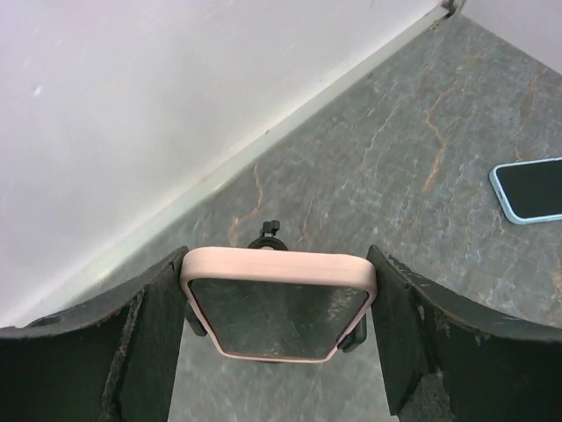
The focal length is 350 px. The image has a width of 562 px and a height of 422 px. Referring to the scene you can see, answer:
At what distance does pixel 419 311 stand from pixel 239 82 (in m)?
0.33

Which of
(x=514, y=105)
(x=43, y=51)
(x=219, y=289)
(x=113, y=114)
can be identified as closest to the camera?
(x=219, y=289)

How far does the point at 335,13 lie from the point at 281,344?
371mm

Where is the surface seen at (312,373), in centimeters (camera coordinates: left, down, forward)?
(-2.6, 15.8, 33.6)

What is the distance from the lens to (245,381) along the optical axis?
0.33 m

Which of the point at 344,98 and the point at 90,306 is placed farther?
the point at 344,98

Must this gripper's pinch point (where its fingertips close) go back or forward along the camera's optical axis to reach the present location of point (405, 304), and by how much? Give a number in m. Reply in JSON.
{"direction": "back", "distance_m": 0.049}

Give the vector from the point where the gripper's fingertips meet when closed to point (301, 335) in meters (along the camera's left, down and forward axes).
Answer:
(-0.009, 0.042, 0.019)

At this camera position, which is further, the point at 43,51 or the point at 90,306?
the point at 43,51

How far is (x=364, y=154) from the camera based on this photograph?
43.5cm

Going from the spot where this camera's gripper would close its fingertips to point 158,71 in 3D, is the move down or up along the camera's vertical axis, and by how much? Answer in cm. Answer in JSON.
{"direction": "up", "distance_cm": 13.4}

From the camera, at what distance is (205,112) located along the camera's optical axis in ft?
1.16

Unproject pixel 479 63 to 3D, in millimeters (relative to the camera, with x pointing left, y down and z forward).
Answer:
(-281, -215, 493)

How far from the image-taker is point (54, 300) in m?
0.37

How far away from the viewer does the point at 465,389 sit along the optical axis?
2.64 inches

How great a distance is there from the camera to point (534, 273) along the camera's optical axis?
1.219 feet

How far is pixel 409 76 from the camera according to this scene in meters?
0.48

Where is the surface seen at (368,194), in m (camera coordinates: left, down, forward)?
(-0.098, -0.021, 0.412)

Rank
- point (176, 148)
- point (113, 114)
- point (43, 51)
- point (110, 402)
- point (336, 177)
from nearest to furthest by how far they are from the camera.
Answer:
1. point (110, 402)
2. point (43, 51)
3. point (113, 114)
4. point (176, 148)
5. point (336, 177)

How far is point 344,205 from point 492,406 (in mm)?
349

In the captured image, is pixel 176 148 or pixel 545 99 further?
pixel 545 99

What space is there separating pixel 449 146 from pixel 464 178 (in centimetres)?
4.9

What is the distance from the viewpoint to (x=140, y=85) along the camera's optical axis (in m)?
0.28

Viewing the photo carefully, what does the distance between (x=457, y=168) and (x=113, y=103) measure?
1.256 feet

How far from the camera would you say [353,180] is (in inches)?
16.54

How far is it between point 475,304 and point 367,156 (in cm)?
36.2

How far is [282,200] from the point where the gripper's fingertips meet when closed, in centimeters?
26.3
